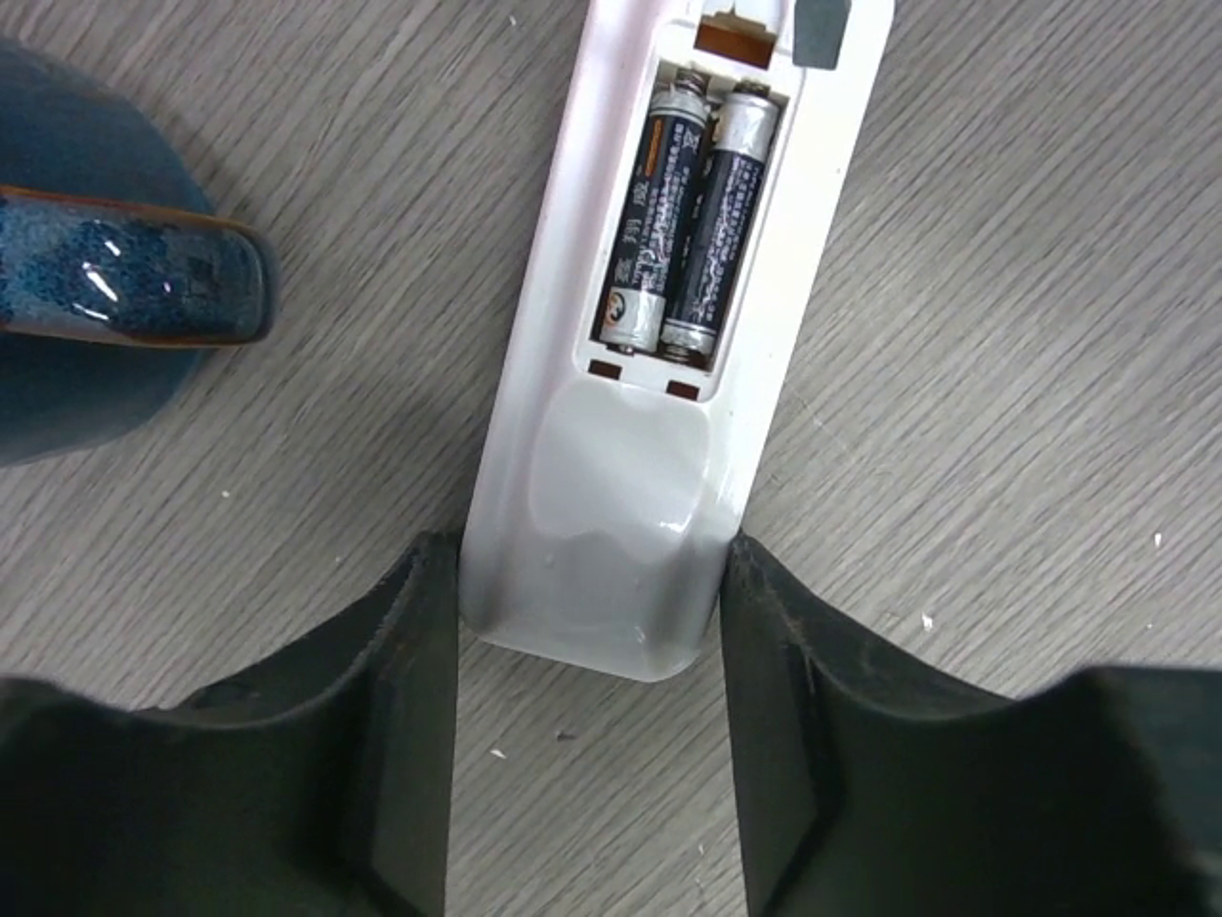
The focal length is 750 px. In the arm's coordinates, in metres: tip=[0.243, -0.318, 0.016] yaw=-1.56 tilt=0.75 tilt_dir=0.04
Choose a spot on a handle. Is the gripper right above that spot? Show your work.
Handle: at (107, 272)
Where the gripper would land: (595, 554)
Gap right in the picture ~ -0.048 m
Gap up in the picture ~ 0.048 m
Picture right, in the arm's axes = (cos(yaw), sin(yaw)) = (cos(-1.56), sin(-1.56)) = (0.011, -1.000)
Picture up, in the arm's axes = (-sin(yaw), cos(yaw)) = (1.000, 0.011)
Move = gap right * picture right + gap up * picture up = -0.048 * (0.011, -1.000) + 0.048 * (1.000, 0.011) = (0.047, 0.049) m
Goal = tip + move = (0.243, -0.318) + (0.047, 0.049) = (0.290, -0.269) m
Length of the move = sqrt(0.047**2 + 0.049**2) = 0.068 m
Lined up (within 0.02 m)? 0.068 >= 0.02, so no
